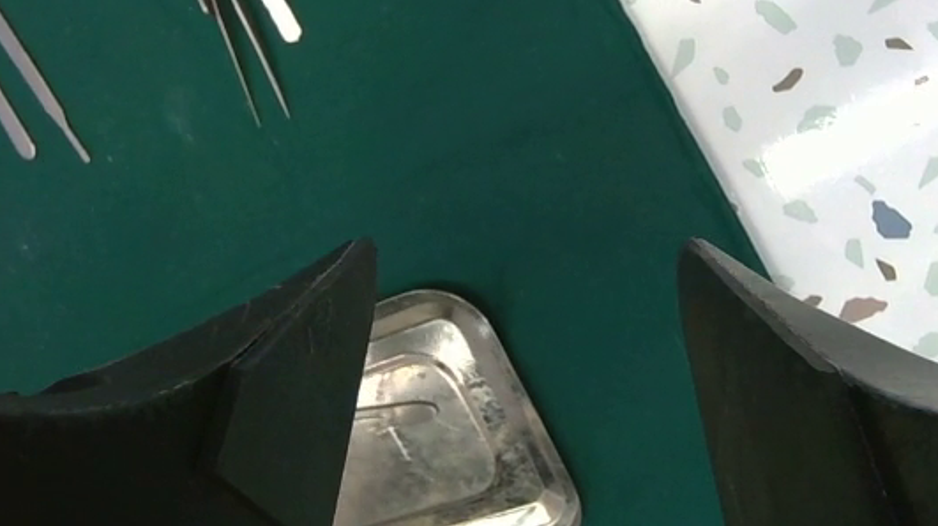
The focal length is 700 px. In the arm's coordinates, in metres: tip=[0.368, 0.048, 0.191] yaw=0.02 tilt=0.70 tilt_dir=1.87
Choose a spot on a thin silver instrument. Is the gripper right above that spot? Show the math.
Thin silver instrument: at (6, 34)
Where the gripper would land: (616, 134)
Offset right in the image ≈ -0.326 m
Offset up in the image ≈ 0.047 m
Image right, in the arm's axes = (cos(yaw), sin(yaw)) = (cos(0.02), sin(0.02)) = (1.000, 0.020)
Image up, in the arm's axes = (-sin(yaw), cos(yaw)) = (-0.020, 1.000)
Move = offset right · image right + offset up · image up = -0.326 · (1.000, 0.020) + 0.047 · (-0.020, 1.000) = (-0.327, 0.040) m
Target = tip + move = (0.368, 0.048) + (-0.327, 0.040) = (0.041, 0.088) m
Distance to move = √((-0.327)² + 0.040²) = 0.329 m
Lined up (within 0.02 m)? 0.329 ≥ 0.02, so no
